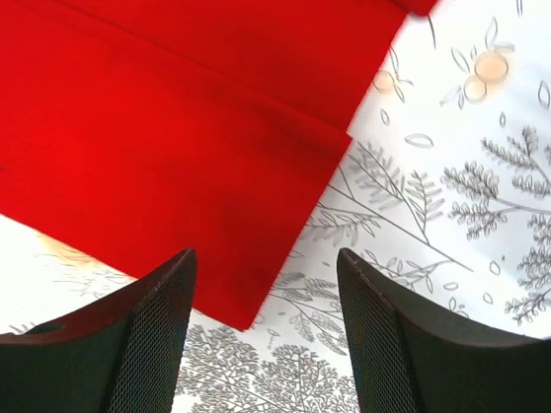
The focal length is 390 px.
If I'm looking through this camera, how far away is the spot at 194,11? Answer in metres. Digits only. 0.156
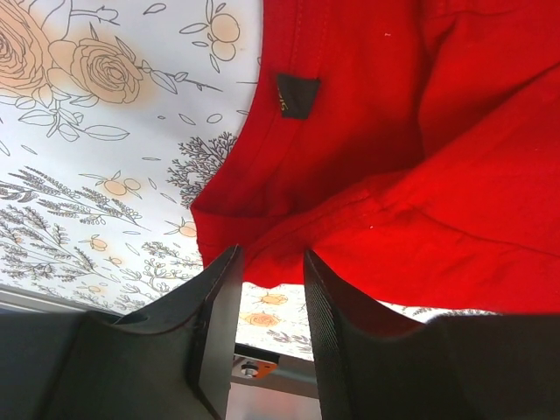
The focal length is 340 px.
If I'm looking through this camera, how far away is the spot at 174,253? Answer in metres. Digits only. 0.225
